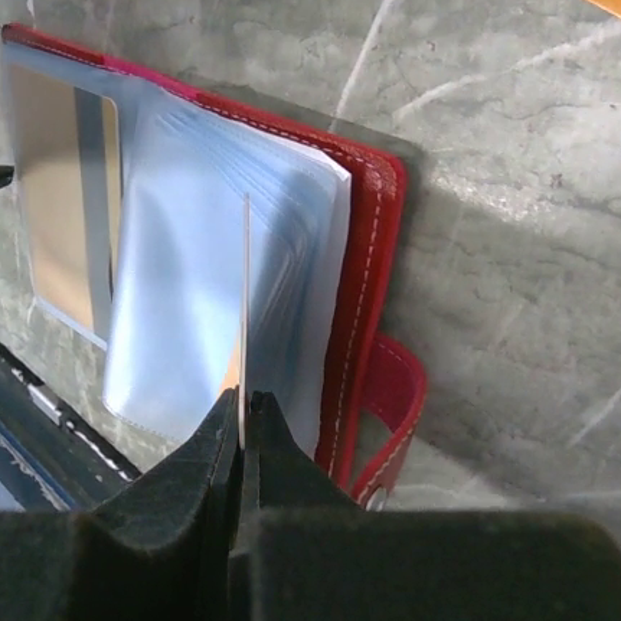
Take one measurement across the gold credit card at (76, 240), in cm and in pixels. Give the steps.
True span ≈ 8.7 cm
Edge pixels: (61, 82), (86, 335)
Span in pixels = √((86 − 61)² + (335 − 82)²) = 254 px
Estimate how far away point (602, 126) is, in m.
0.10
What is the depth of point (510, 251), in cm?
11.4
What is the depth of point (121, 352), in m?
0.19
